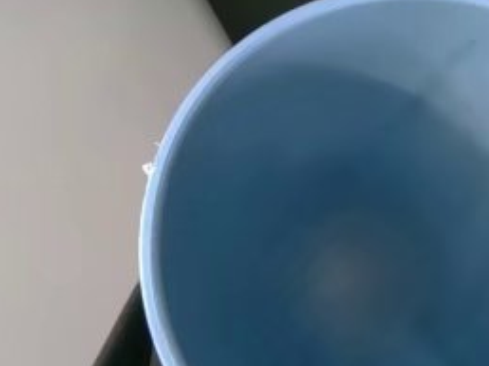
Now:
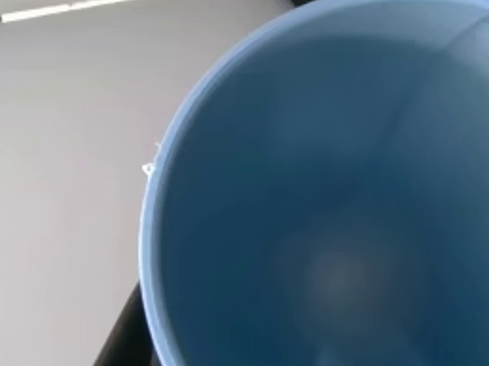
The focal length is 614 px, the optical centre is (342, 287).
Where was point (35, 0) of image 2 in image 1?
out of view
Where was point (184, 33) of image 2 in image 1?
out of view
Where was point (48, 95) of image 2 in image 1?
out of view
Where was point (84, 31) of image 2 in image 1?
out of view
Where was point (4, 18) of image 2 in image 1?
out of view
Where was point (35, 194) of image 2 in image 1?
out of view
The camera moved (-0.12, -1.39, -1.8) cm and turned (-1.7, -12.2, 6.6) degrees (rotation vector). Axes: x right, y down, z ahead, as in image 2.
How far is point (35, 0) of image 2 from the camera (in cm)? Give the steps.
In image 1: out of view, so can't triangulate
Estimated depth ≈ 38.4 cm
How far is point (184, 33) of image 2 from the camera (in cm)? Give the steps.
In image 1: out of view, so can't triangulate
Estimated depth ≈ 41.5 cm
